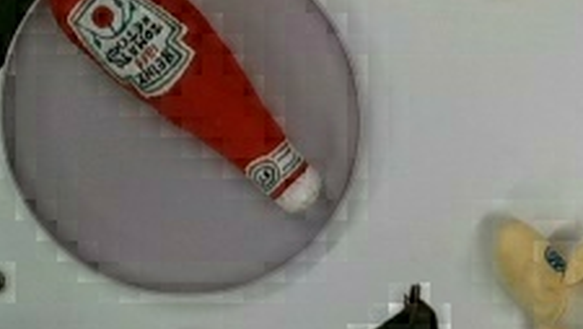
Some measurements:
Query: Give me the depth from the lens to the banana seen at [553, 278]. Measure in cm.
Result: Maybe 54.5 cm.
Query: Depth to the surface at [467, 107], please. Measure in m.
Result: The surface at [467, 107] sits about 0.569 m away.
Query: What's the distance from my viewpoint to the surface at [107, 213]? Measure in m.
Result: Estimated at 0.583 m.
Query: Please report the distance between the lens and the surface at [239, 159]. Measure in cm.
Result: Depth: 54.1 cm.
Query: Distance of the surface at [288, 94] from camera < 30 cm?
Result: No
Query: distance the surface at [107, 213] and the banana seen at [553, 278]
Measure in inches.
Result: That's roughly 12.5 in.
